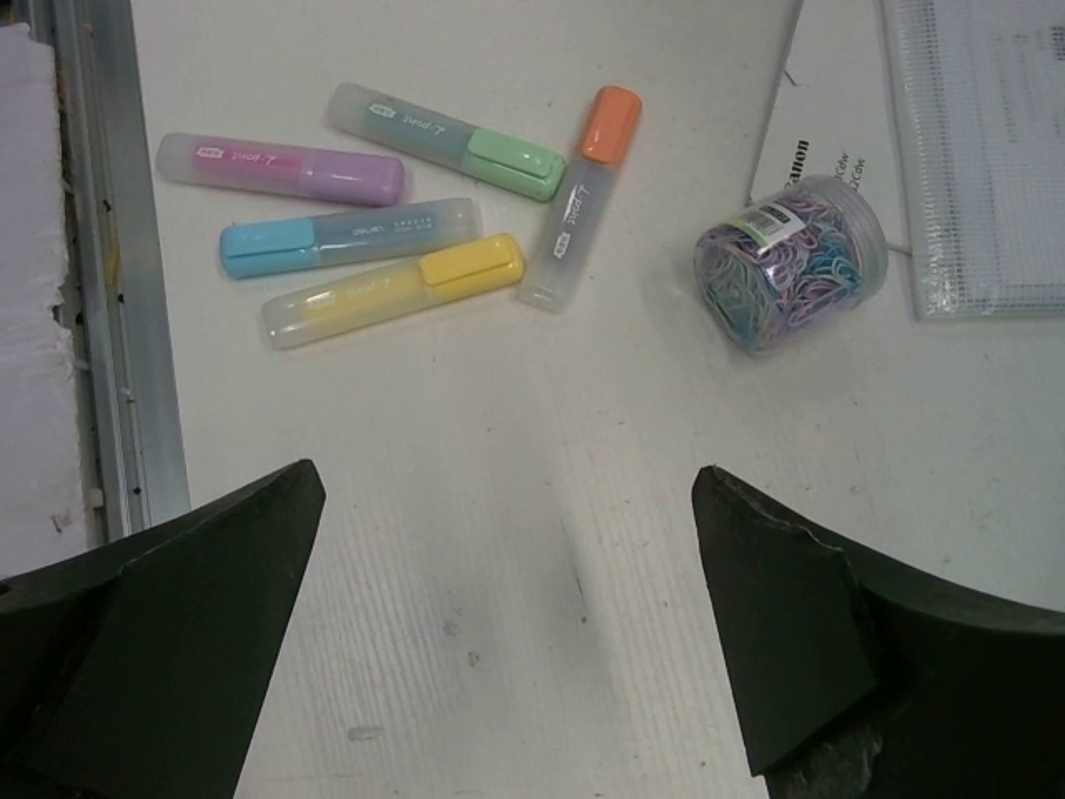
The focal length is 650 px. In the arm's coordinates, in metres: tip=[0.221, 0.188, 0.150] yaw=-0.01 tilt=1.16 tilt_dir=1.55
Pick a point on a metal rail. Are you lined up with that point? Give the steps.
Metal rail: pixel (100, 282)
Going straight down, the gripper lands at: (507, 531)
Gap right in the picture ≈ -0.206 m
Gap up in the picture ≈ 0.121 m
Picture right, in the arm's axes = (cos(yaw), sin(yaw)) = (cos(-0.01), sin(-0.01)) = (1.000, -0.010)
Picture up, in the arm's axes = (-sin(yaw), cos(yaw)) = (0.010, 1.000)
Move = gap right · picture right + gap up · picture up = -0.206 · (1.000, -0.010) + 0.121 · (0.010, 1.000) = (-0.205, 0.123) m
Goal = tip + move = (0.221, 0.188) + (-0.205, 0.123) = (0.016, 0.311) m
Length of the move = √((-0.205)² + 0.123²) = 0.239 m
Lined up (within 0.02 m)? 0.239 ≥ 0.02, so no
